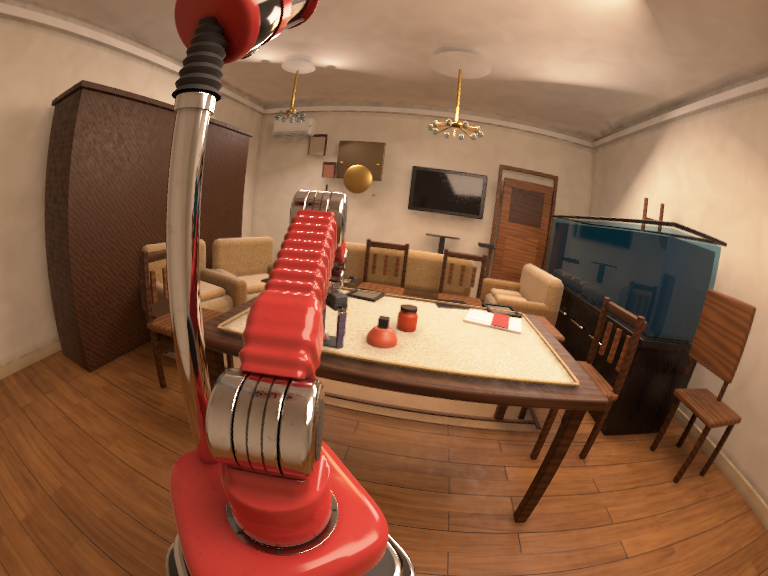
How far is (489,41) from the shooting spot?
2116 mm

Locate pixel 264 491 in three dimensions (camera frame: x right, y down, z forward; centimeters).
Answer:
(-14.2, 24.2, 30.1)

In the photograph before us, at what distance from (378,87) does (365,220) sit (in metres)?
2.026

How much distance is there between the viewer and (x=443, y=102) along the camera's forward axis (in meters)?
3.989

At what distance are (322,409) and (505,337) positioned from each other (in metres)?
1.194

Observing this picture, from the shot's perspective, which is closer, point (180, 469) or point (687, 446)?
point (180, 469)

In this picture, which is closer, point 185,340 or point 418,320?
point 185,340

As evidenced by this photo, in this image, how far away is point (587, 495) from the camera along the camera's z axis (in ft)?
3.956

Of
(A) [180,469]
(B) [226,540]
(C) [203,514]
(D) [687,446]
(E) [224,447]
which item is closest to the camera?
(E) [224,447]

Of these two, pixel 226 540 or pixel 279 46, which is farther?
pixel 279 46

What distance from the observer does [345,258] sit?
96.9cm

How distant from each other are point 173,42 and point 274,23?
3.414 metres

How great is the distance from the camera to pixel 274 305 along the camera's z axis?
0.380m

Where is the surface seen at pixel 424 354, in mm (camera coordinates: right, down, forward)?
(148, 242, 1124)

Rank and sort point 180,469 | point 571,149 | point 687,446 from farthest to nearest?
1. point 571,149
2. point 687,446
3. point 180,469

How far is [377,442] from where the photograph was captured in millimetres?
1672

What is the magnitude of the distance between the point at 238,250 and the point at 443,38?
2864mm

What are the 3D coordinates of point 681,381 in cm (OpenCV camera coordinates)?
(219.3, 68.9, 150.7)

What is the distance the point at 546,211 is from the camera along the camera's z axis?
4.169m

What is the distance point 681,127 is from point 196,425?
4.101 meters

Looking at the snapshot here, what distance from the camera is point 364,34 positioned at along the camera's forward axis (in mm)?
2294

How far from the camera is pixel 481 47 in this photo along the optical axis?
2.257 m

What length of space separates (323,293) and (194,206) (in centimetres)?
22.4
